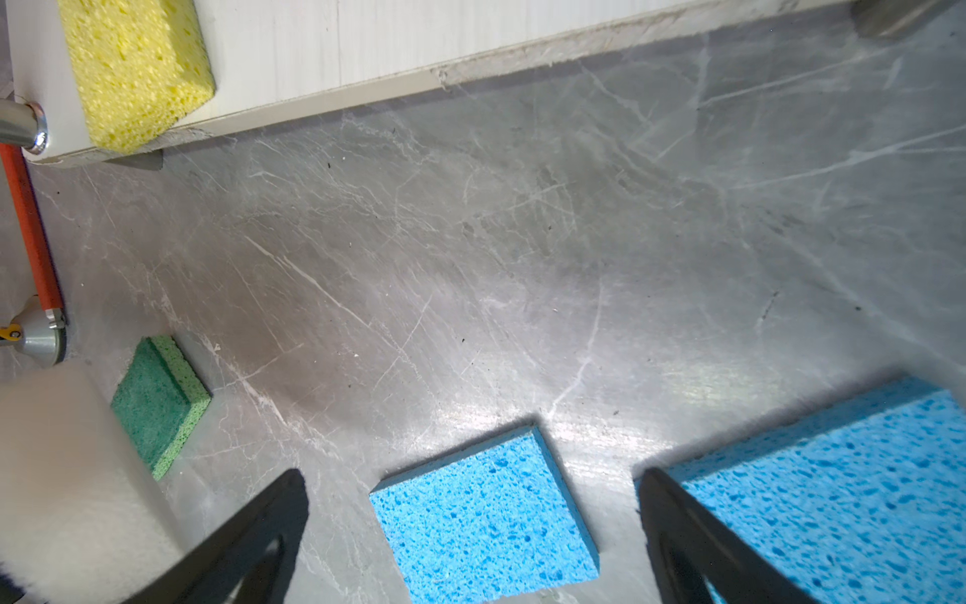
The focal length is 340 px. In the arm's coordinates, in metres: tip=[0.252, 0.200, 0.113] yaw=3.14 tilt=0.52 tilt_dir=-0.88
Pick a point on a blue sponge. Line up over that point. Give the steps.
Blue sponge: pixel (484, 529)
Spot straight below the gripper: (537, 377)
Offset right in the image ~ -0.027 m
Offset up in the image ~ -0.084 m
Image right, in the arm's axes = (cos(yaw), sin(yaw)) = (cos(3.14), sin(3.14)) = (-1.000, 0.002)
Image up, in the arm's axes = (-sin(yaw), cos(yaw)) = (-0.002, -1.000)
Move = offset right * image right + offset up * image up = -0.027 * (-1.000, 0.002) + (-0.084) * (-0.002, -1.000) = (0.027, 0.084) m
Goal = tip + move = (0.252, 0.200) + (0.027, 0.084) = (0.279, 0.284) m
Distance to move = sqrt(0.027**2 + 0.084**2) = 0.088 m
Lined up already (within 0.02 m)? 0.088 >= 0.02, so no
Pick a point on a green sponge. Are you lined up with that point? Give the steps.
Green sponge: pixel (162, 399)
Spot straight below the gripper: (537, 377)
Offset right in the image ~ -0.302 m
Offset up in the image ~ -0.044 m
Image right, in the arm's axes = (cos(yaw), sin(yaw)) = (cos(3.14), sin(3.14)) = (-1.000, 0.002)
Image up, in the arm's axes = (-sin(yaw), cos(yaw)) = (-0.002, -1.000)
Move = offset right * image right + offset up * image up = -0.302 * (-1.000, 0.002) + (-0.044) * (-0.002, -1.000) = (0.302, 0.043) m
Goal = tip + move = (0.252, 0.200) + (0.302, 0.043) = (0.554, 0.243) m
Distance to move = sqrt(0.302**2 + 0.043**2) = 0.305 m
Lined up (within 0.02 m)? 0.305 >= 0.02, so no
